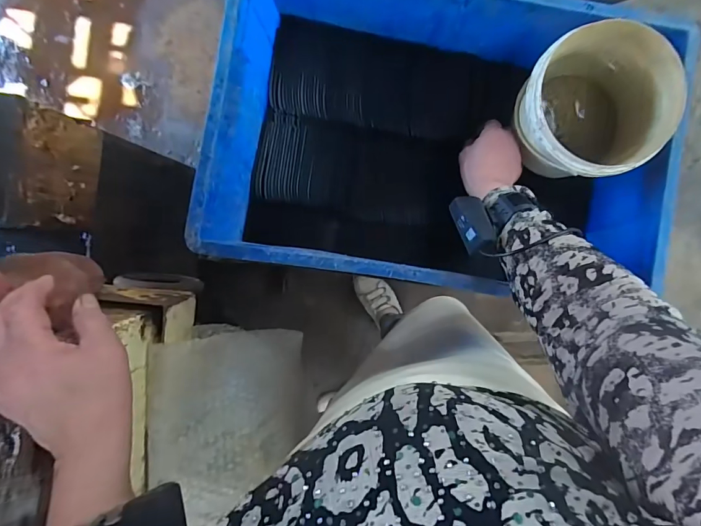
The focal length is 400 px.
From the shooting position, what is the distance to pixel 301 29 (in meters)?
0.539

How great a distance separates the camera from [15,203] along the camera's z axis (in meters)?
0.537

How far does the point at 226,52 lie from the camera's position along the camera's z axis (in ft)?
1.393

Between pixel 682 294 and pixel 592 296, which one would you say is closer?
pixel 592 296

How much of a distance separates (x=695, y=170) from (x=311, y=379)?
1469mm

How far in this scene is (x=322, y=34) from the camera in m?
0.540

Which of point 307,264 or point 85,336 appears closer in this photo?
point 85,336

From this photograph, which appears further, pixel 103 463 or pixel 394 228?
pixel 394 228

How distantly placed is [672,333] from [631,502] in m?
0.099

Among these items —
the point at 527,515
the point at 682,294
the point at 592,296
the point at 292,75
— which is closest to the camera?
the point at 527,515

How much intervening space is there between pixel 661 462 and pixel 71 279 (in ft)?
1.576

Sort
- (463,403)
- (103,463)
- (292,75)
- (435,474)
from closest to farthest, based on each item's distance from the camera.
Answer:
1. (435,474)
2. (463,403)
3. (103,463)
4. (292,75)

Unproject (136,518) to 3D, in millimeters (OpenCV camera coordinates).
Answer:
(-143, 173, 293)

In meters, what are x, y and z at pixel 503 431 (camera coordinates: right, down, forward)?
(0.074, 0.080, 0.186)

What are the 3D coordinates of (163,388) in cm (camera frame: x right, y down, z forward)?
(-20.6, 13.9, 47.4)

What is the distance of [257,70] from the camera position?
50.6cm

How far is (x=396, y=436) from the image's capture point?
0.188 metres

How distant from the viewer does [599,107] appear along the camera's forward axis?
50.0 centimetres

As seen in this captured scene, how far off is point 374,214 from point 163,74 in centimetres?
102.3

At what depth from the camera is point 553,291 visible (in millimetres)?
310

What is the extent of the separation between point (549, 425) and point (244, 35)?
479mm

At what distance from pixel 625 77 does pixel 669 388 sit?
1.440ft

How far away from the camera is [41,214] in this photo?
1.896 feet
